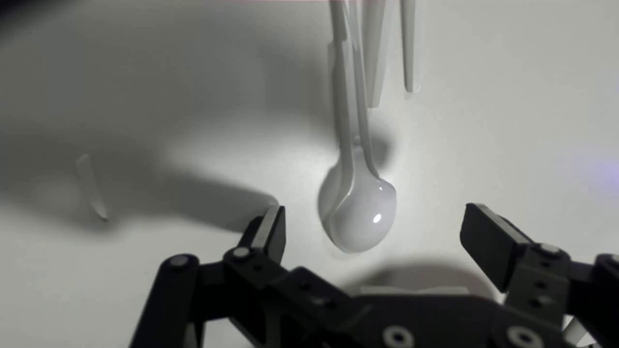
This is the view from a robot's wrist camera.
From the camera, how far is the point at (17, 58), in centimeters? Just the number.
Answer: 9.5
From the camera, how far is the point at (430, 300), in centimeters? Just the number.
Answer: 8.5
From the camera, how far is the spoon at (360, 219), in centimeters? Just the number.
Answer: 18.0
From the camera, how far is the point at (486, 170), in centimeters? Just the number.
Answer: 20.7
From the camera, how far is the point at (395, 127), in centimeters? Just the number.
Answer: 16.3
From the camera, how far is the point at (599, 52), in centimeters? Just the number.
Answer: 20.2
